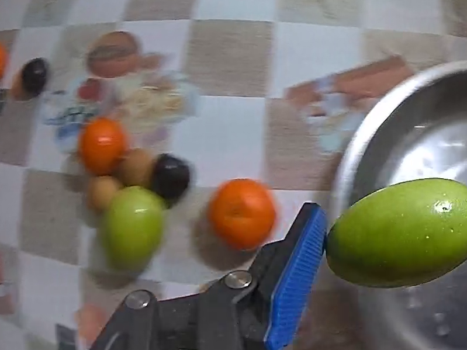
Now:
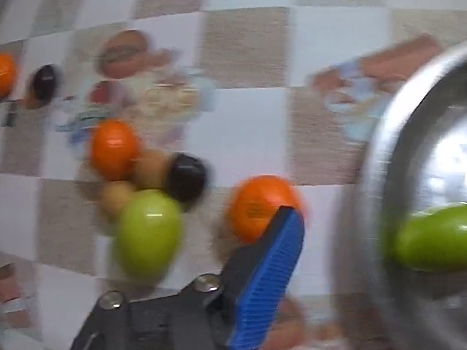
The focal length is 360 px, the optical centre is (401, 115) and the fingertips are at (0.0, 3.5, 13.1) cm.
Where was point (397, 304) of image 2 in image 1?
[364, 301]
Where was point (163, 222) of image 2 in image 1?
[148, 217]
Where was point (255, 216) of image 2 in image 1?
[233, 215]
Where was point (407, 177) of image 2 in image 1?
[375, 187]
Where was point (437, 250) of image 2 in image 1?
[403, 253]
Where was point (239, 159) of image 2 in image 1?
[219, 162]
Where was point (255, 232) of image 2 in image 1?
[232, 230]
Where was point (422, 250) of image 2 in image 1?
[389, 252]
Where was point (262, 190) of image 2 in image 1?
[240, 192]
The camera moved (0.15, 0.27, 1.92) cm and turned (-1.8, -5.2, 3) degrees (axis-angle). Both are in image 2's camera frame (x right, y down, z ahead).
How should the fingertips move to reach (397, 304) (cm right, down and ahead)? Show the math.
Same point in image 1: (364, 301)
Lens distortion: too large to triangulate
Depth by eye ≈ 15.3 cm
Right of the camera ≈ -0.2 cm
Down from the camera ≈ 8.9 cm
From the fingertips = (right, down, depth) − fingertips = (-0.2, 8.9, 15.3) − (0.0, 3.5, 13.1) = (-0.2, 5.4, 2.2) cm
Would the fingertips close on that exact spot? no
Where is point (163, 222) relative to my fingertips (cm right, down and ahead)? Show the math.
Same point in image 1: (148, 217)
Lens distortion: too large to triangulate
Depth by eye ≈ 14.4 cm
Right of the camera ≈ -11.8 cm
Down from the camera ≈ 5.3 cm
From the fingertips = (right, down, depth) − fingertips = (-11.8, 5.3, 14.4) − (0.0, 3.5, 13.1) = (-11.8, 1.8, 1.3) cm
Would the fingertips close on that exact spot? no
